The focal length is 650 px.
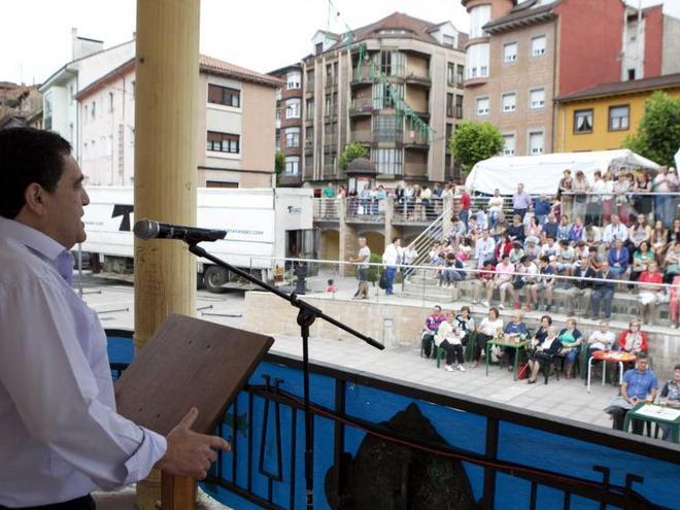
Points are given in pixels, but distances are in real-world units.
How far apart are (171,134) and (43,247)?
1908 millimetres

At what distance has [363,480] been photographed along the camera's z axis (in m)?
2.94

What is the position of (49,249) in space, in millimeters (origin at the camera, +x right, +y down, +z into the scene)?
(-729, -13, 1696)

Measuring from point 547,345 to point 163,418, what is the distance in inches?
432

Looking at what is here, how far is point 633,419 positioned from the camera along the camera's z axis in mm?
8309

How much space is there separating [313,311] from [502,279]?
11.2 m

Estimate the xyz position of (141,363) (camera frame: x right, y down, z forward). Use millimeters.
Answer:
(-729, 399, 2460)

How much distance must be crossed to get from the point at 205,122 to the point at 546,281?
23308 millimetres

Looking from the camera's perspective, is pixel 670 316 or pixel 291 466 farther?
pixel 670 316

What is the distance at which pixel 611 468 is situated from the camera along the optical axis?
2087mm

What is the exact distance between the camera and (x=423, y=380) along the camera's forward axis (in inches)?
496

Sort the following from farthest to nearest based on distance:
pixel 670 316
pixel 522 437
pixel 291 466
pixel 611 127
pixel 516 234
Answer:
pixel 611 127
pixel 516 234
pixel 670 316
pixel 291 466
pixel 522 437

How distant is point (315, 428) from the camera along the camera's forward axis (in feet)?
10.3

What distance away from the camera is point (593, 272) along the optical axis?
13.4 metres

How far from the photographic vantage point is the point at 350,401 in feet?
9.64

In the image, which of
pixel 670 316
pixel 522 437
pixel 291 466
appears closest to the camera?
pixel 522 437

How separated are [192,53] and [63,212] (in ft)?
6.67

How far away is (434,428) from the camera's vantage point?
2601 millimetres

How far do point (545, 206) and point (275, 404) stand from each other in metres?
15.1

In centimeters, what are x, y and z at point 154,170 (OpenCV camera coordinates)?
(-97, -44, 349)

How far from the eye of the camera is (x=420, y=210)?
26.4 m

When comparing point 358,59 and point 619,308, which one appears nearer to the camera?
point 619,308

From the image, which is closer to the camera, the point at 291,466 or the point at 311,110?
the point at 291,466
